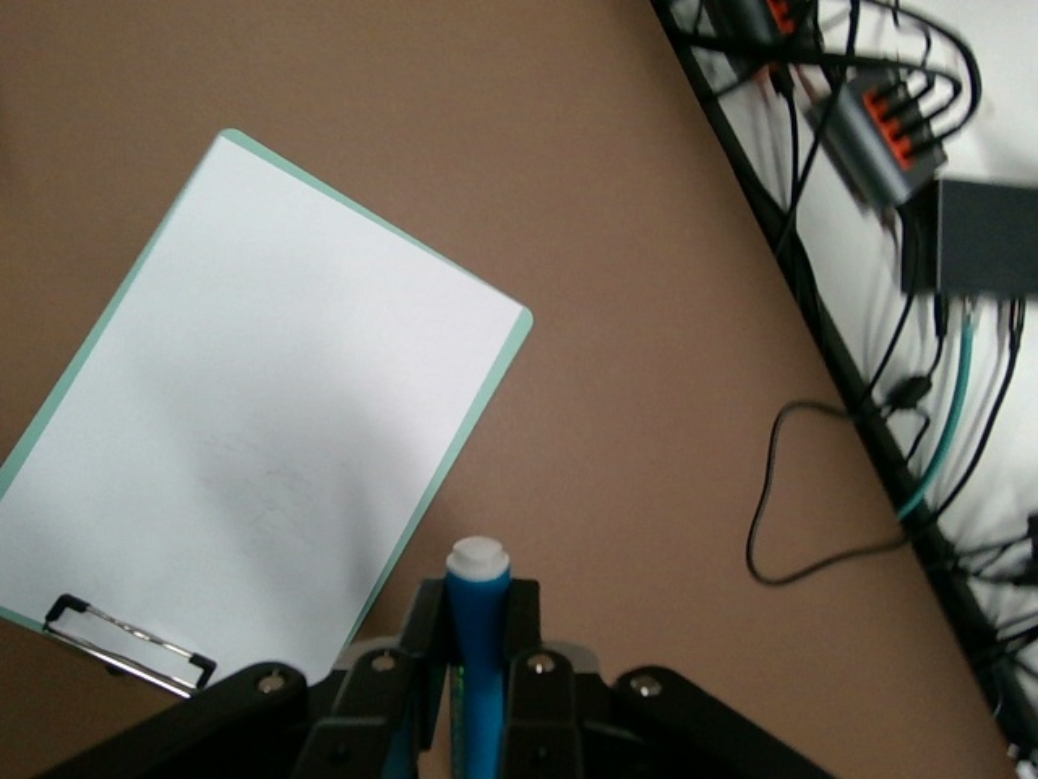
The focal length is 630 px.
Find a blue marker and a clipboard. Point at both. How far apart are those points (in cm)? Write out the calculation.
Blue marker: pixel (477, 563), depth ~ 14.8 cm
Clipboard: pixel (235, 458), depth ~ 37.6 cm
Gap across the image ~ 16.2 cm
Depth gap = 37.6 - 14.8 = 22.8 cm
Total distance = sqrt(gap across the image**2 + depth gap**2) = sqrt(16.2**2 + 22.8**2) = 28.0 cm
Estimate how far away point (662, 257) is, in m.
0.432
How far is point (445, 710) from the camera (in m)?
0.369
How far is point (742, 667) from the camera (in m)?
0.441
